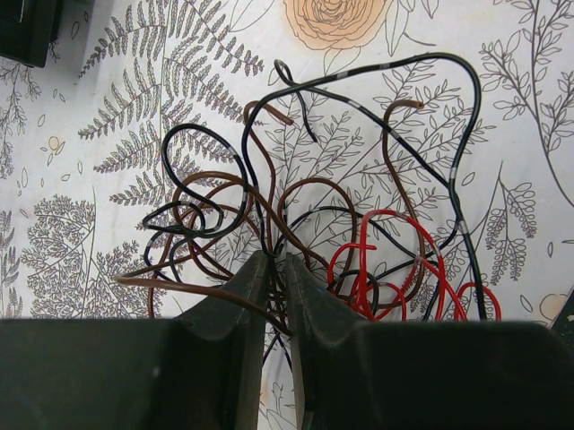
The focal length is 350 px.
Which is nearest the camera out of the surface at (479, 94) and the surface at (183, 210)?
Of the two, the surface at (479, 94) and the surface at (183, 210), the one nearest the camera is the surface at (479, 94).
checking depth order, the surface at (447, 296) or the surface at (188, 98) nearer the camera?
Of the surface at (447, 296) and the surface at (188, 98), the one in front from the camera's view is the surface at (447, 296).
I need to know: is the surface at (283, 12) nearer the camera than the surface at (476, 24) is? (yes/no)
No.
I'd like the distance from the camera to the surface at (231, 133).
The range from the camera to the surface at (231, 133) is 15.3 centimetres.
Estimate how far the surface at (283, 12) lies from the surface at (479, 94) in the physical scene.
A string stretched from the surface at (479, 94) to the surface at (283, 12) would measure 7.9 centimetres.
